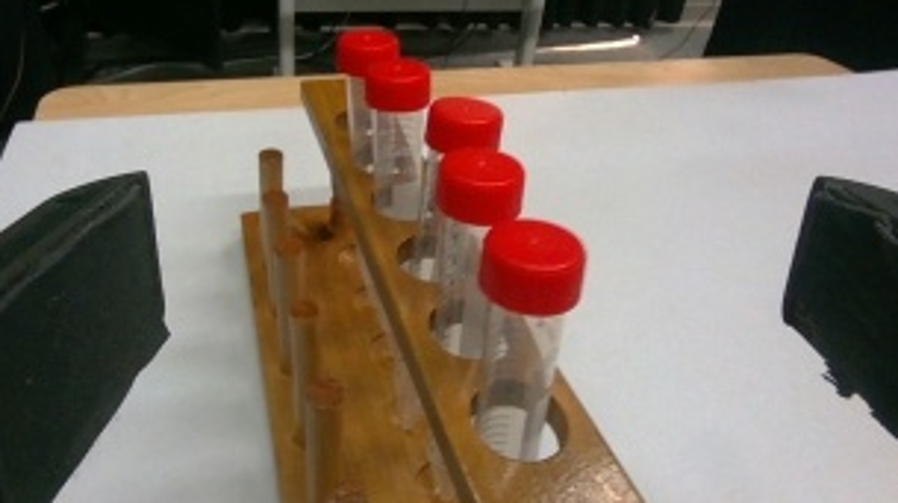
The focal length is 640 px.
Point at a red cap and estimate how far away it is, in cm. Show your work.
Location: (531, 275)
Edge pixels: (480, 260), (580, 274)
Span in pixels = √((580 - 480)² + (274 - 260)²) = 101 px
Physical span ≈ 1.9 cm
Depth = focal length · physical span / span in pixels = 640 · 1.9 / 101 = 12.0 cm
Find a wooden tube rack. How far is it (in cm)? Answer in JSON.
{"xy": [569, 489], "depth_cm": 13.4}
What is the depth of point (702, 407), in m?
0.263
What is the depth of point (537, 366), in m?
0.135
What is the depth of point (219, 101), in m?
0.495
